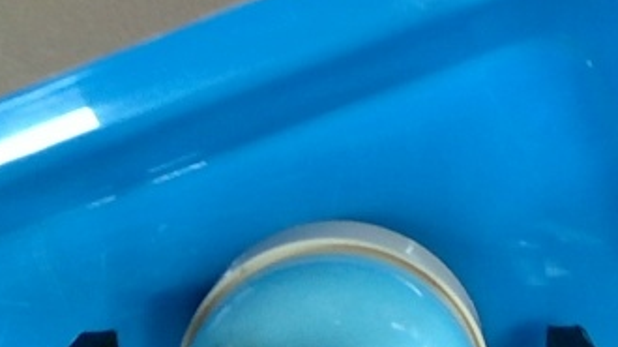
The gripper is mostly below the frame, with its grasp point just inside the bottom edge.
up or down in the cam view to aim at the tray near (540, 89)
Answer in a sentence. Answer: Judging by the wrist camera, the tool tip reaches alignment with the tray by moving up.
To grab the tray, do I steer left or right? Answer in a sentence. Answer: To center on the tray, the arm must translate right.
